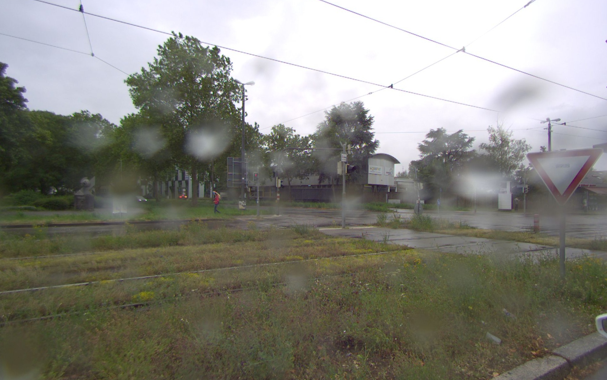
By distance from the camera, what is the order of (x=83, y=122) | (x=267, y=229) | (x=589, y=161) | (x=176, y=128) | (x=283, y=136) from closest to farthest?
(x=589, y=161), (x=267, y=229), (x=176, y=128), (x=283, y=136), (x=83, y=122)

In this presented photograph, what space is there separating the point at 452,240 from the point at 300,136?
48520 millimetres

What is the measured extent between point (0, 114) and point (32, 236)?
20.6 metres

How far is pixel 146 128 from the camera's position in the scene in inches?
1281

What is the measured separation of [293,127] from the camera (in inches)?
2295

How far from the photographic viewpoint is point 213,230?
10.3m

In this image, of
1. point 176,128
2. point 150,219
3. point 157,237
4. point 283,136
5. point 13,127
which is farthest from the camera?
point 283,136

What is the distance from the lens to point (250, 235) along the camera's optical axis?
34.1 ft

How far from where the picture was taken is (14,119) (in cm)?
2305

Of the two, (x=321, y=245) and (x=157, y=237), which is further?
(x=157, y=237)

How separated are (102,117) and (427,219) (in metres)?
73.3

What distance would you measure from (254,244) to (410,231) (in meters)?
6.95

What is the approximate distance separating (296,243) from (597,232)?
8.96 m

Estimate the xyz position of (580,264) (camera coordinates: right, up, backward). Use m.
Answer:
(4.09, -1.05, -4.64)

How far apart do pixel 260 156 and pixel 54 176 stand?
34.4 metres

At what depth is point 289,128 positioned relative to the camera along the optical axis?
190 feet

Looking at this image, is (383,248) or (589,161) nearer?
(589,161)

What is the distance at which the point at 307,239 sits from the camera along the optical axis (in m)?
9.85

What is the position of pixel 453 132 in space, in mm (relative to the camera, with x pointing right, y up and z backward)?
(35430, 13119, -74768)

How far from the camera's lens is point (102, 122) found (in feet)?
216

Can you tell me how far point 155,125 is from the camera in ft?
119

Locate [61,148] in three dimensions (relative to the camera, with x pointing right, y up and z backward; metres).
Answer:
(-32.86, 5.40, -43.22)

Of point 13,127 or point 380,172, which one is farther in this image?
point 380,172
